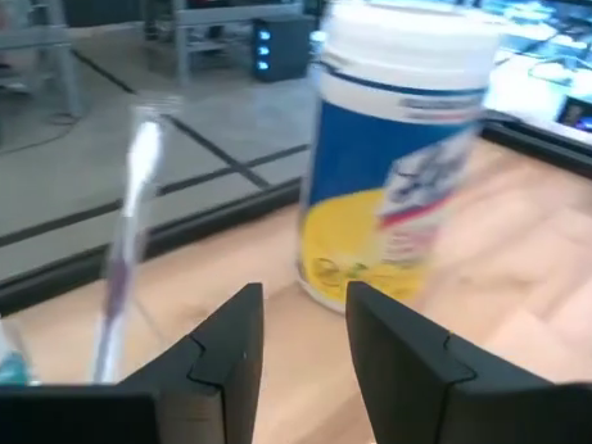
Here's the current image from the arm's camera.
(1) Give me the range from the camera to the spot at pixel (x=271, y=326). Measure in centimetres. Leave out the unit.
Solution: 31.4
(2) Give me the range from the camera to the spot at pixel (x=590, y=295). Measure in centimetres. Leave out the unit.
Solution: 37.7
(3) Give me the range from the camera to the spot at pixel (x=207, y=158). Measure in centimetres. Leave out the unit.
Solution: 246.7
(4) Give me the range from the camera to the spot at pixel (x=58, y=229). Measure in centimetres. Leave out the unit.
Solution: 180.4
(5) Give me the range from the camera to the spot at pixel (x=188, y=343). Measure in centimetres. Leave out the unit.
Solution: 7.0
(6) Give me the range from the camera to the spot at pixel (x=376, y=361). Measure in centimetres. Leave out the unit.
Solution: 8.5
